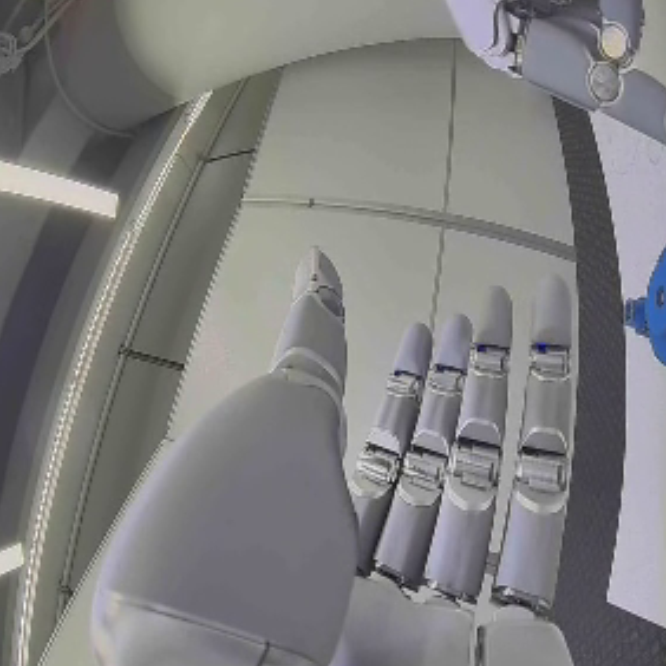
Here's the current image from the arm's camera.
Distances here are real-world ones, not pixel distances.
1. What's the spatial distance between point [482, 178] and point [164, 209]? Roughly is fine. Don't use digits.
Six feet.
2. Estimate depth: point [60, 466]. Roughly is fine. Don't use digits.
Four feet.
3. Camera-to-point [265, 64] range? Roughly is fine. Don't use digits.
Five feet.
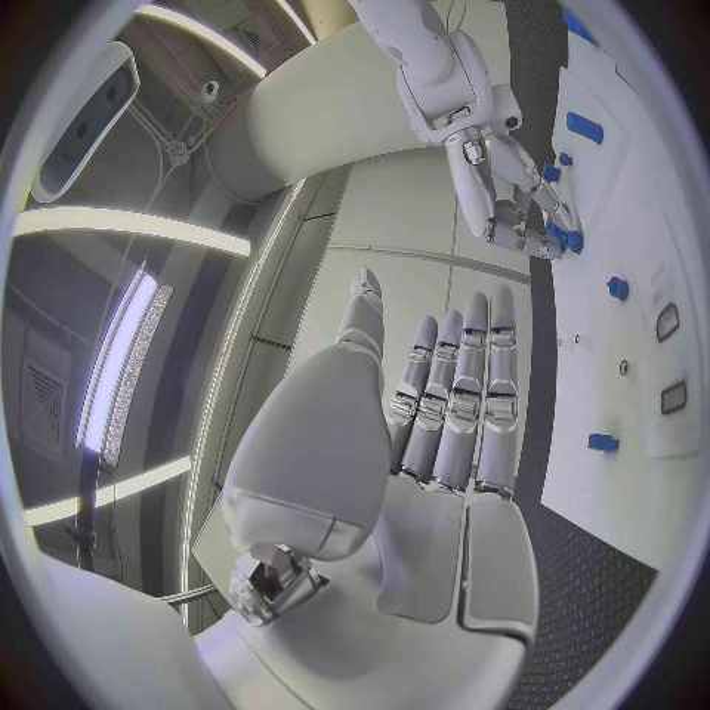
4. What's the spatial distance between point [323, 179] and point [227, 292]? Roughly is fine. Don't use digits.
Five feet.
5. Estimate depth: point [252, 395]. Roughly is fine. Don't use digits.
Six feet.
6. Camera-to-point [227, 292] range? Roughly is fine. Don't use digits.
Five feet.
